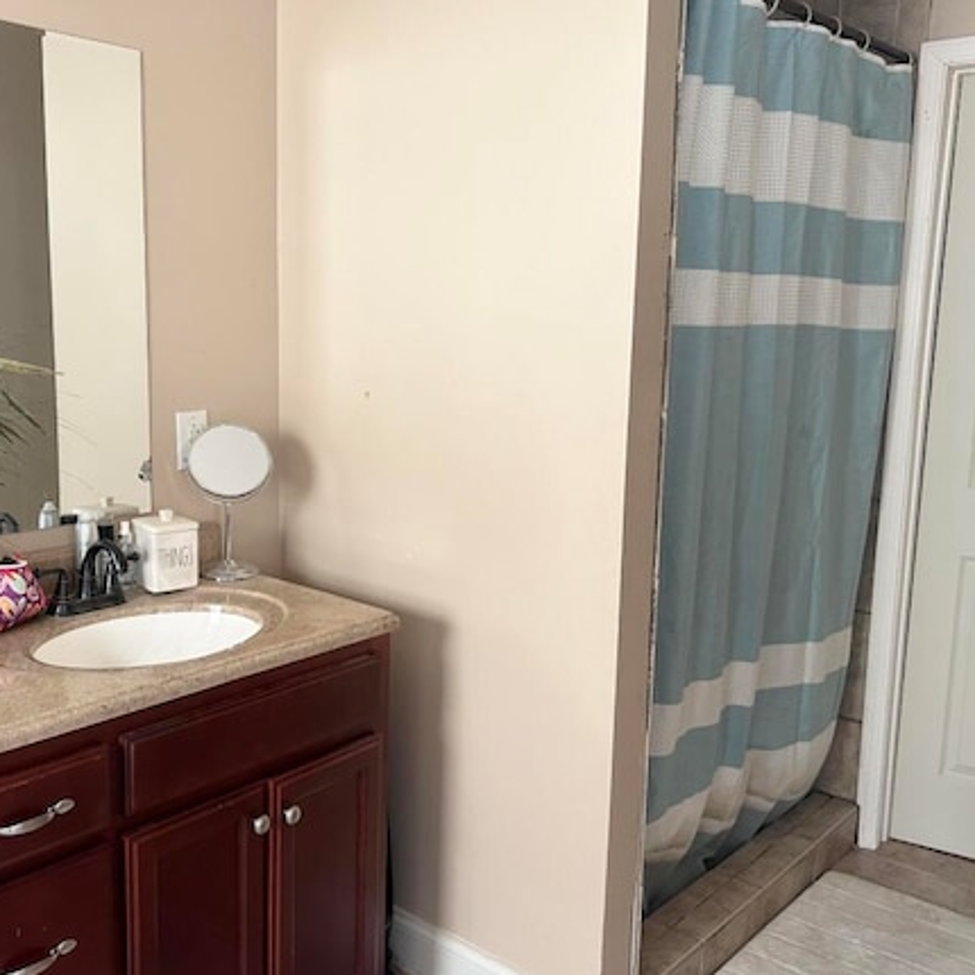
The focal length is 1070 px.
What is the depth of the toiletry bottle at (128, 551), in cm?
211.1
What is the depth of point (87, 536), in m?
2.09
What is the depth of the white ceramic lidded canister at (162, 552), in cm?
209.4
